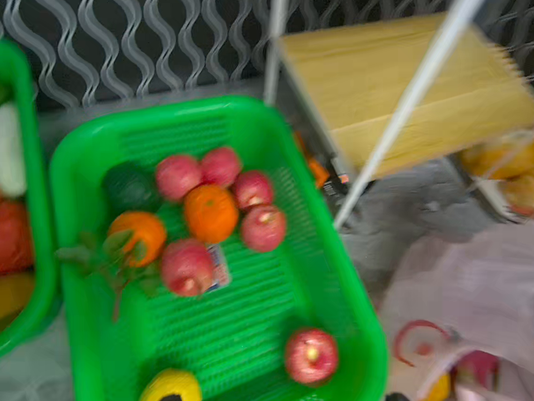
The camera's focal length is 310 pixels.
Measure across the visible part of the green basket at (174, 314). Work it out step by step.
Physical size ≈ 27.2 cm
Edges: (68, 329), (363, 289)
Size in pixels = √((363 - 68)² + (329 - 289)²) = 298 px
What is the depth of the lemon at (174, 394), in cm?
28.9
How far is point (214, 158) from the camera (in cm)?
40.8
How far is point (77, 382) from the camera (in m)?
0.251
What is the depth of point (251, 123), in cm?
41.4
